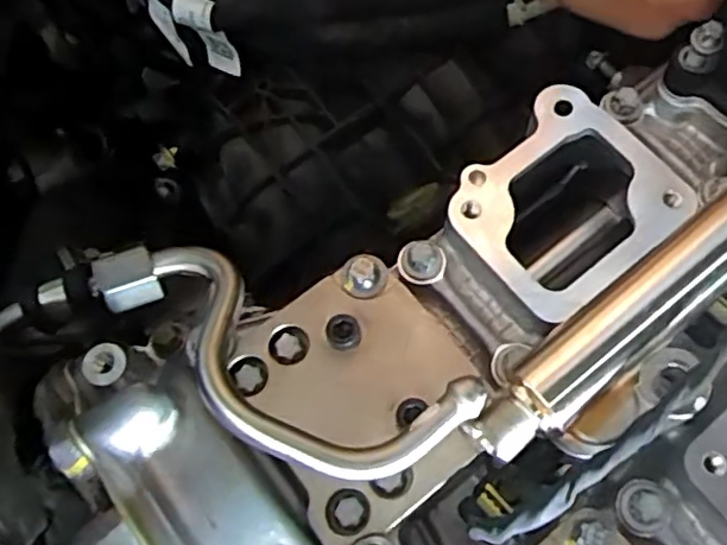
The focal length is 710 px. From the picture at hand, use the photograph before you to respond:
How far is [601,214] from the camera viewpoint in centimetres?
25.1

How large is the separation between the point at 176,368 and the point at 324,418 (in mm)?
48

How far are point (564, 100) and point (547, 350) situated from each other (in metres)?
0.096

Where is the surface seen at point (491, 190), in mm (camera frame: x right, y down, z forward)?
(40, -26, 219)

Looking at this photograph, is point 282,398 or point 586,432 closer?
point 586,432

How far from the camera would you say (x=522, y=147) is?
22.5 centimetres

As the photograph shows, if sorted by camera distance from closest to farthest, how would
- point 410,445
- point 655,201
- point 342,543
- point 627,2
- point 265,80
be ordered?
point 410,445 → point 342,543 → point 655,201 → point 627,2 → point 265,80

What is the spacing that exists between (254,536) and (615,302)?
4.30 inches

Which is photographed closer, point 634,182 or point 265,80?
point 634,182

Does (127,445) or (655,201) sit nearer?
(127,445)

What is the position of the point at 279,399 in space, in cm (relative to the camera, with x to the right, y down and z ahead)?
(-2.3, 3.6, 20.0)

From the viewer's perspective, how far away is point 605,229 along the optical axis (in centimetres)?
24.9

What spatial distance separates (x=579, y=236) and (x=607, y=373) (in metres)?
0.092

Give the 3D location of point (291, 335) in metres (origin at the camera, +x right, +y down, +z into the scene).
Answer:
(-0.021, 0.019, 0.210)

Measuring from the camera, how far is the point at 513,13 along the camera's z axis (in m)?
0.319

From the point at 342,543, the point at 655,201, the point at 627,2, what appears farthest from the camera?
the point at 627,2

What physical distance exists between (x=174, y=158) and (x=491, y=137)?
0.525 feet

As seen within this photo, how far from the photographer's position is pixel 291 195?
323mm

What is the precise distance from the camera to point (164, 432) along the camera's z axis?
184 millimetres

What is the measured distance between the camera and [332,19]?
310 millimetres

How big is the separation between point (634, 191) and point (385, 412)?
10.3 centimetres

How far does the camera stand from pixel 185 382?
0.675 ft

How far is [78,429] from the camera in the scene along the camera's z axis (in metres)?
0.178
